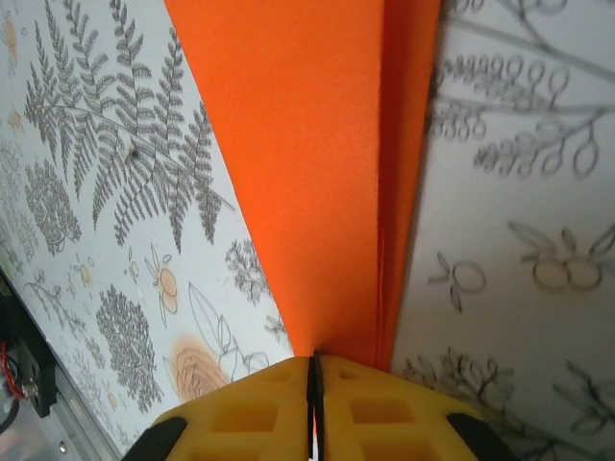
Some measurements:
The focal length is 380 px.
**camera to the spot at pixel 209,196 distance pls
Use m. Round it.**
0.11 m

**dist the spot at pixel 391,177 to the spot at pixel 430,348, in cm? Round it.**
3 cm

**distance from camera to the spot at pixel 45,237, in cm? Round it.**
22 cm

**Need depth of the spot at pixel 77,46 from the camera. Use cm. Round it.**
14 cm

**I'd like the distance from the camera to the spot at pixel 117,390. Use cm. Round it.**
20 cm

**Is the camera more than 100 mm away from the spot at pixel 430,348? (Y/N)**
N

